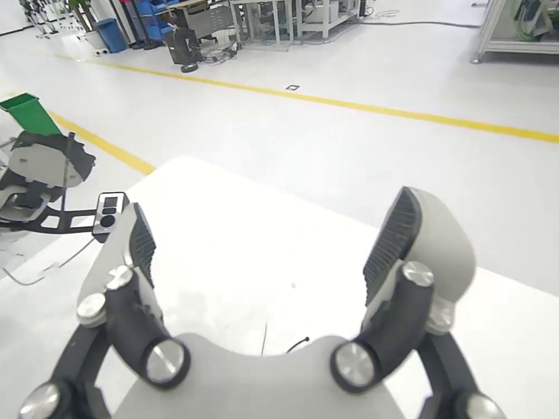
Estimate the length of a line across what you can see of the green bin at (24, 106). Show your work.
True size ≈ 24.2 cm
Opposite edges: (22, 126), (41, 105)
Size in pixels = √((41 - 22)² + (126 - 105)²) = 28 px
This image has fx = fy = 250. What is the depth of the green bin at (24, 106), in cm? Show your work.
Distance = focal length · true size / size in pixels = 250 · 24.2 / 28 = 216.1 cm
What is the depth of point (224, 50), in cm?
383.7
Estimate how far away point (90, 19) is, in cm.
489.8
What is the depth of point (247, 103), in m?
2.575
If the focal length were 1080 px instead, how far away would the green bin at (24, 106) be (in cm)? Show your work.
Distance = focal length · true size / size in pixels = 1080 · 24.2 / 28 = 933.4 cm
